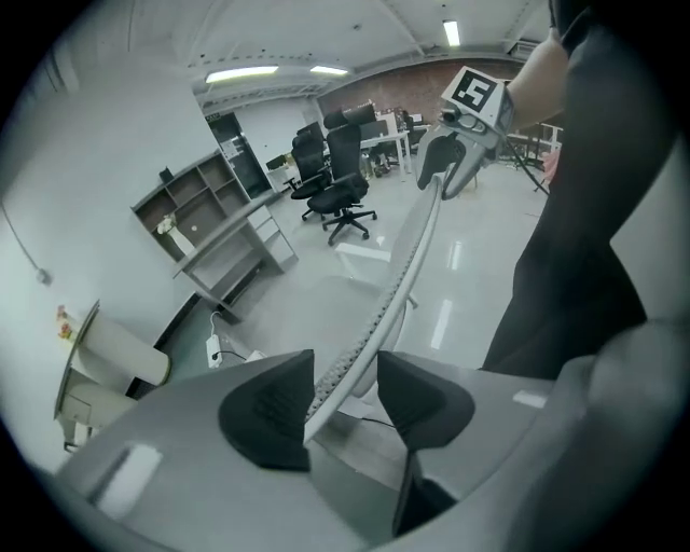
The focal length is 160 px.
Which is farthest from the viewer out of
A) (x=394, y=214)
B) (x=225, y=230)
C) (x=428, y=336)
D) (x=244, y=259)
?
(x=394, y=214)

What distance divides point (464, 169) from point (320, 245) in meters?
1.714

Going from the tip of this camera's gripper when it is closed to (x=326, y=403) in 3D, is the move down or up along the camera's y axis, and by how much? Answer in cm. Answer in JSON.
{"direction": "down", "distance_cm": 2.5}

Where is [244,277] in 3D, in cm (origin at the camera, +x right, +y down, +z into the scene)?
(-112.3, 3.1, 165.6)

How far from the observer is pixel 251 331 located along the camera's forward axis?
125.4 cm

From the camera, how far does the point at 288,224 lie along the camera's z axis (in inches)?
99.48

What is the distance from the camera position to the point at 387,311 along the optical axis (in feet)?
0.333

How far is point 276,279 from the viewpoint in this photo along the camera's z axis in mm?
1636

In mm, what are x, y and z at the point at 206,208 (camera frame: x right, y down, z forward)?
(-1298, -626, 1196)

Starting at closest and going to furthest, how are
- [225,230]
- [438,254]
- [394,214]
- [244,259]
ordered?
[225,230], [438,254], [244,259], [394,214]

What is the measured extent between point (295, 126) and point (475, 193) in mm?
5322

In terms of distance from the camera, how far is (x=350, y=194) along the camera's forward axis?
4.549ft

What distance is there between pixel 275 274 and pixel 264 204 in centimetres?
74.7

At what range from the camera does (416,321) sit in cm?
95.6

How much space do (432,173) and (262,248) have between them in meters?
1.559

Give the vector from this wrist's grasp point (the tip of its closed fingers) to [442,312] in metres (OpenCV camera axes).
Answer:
(0.625, 0.187, 0.830)

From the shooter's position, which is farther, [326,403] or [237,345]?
[237,345]

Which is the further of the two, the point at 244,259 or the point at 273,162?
the point at 273,162

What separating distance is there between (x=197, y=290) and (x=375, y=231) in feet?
6.367

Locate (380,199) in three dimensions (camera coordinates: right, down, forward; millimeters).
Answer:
(515, -1082, 2188)

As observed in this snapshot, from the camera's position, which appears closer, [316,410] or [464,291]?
[316,410]

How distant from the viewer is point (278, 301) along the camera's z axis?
141.6cm

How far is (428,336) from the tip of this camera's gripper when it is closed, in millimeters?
966

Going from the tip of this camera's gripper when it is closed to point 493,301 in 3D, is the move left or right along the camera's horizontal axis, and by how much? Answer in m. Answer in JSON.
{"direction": "right", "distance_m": 0.990}

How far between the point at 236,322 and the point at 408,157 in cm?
361.1

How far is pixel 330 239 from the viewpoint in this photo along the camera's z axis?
5.647 feet

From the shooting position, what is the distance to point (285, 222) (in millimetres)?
2640
